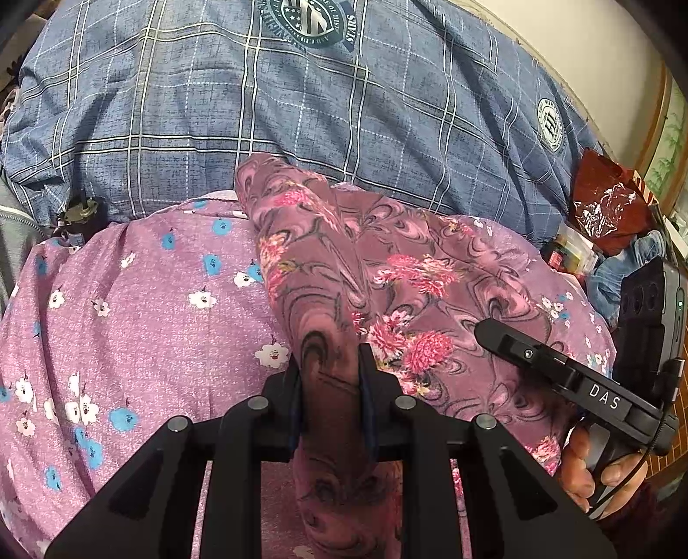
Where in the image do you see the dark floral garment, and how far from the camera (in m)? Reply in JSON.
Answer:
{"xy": [378, 276], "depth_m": 0.173}

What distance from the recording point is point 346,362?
0.095m

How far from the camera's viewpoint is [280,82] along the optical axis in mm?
245

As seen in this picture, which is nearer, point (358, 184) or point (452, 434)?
point (452, 434)

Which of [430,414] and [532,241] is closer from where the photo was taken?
[430,414]

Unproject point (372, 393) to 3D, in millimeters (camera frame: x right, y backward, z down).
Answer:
(10, -82, 37)

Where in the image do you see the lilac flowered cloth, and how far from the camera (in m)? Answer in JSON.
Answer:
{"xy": [139, 302], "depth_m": 0.182}

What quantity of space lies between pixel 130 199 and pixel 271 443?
344mm

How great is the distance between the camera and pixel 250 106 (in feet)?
0.806

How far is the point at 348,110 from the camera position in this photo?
0.941ft

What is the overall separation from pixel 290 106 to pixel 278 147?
53 mm

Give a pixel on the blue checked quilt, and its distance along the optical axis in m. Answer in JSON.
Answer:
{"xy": [300, 120], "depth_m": 0.275}

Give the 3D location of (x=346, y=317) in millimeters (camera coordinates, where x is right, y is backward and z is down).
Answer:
(1, -109, 16)

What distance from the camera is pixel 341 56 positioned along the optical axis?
0.808 feet

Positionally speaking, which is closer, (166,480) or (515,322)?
(166,480)

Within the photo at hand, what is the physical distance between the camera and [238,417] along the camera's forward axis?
68 millimetres

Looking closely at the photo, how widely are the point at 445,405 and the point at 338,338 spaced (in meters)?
0.071

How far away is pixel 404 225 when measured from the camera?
22.1 cm

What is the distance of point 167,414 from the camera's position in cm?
13.0

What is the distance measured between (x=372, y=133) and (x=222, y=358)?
31.0 cm
